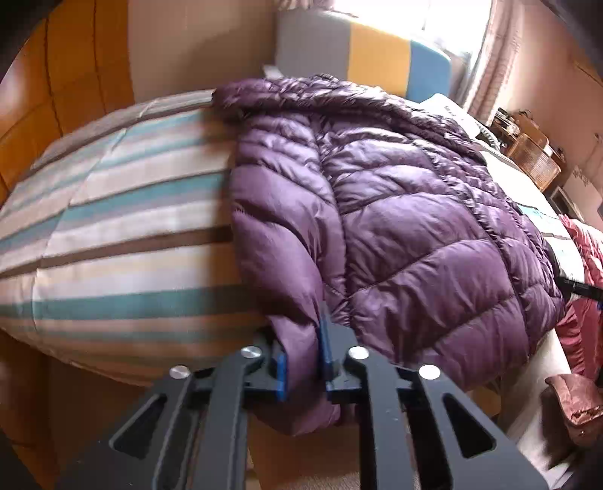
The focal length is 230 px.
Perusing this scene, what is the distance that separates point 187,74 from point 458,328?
1608 mm

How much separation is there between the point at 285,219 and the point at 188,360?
104 millimetres

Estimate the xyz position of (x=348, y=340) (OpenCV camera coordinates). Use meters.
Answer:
(0.020, 0.037, 0.087)

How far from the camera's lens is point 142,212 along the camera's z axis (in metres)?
0.174

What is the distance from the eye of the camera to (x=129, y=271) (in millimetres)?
137

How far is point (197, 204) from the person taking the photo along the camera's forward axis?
0.610ft

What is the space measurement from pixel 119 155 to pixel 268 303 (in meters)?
0.333

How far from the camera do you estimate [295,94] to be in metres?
0.275

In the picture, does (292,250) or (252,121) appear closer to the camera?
(292,250)

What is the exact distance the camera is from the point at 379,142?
241 mm

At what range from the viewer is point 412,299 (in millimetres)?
124

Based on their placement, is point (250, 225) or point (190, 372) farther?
point (250, 225)

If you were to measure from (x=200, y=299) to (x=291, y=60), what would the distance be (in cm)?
114.2

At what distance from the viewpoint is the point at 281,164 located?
18.0cm

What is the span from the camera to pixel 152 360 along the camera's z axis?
109 mm

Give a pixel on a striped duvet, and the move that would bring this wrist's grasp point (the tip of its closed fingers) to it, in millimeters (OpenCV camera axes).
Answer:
(125, 234), offset (-151, -47, 28)

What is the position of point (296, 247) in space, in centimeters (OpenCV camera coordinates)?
(-0.2, -0.1, 12.6)
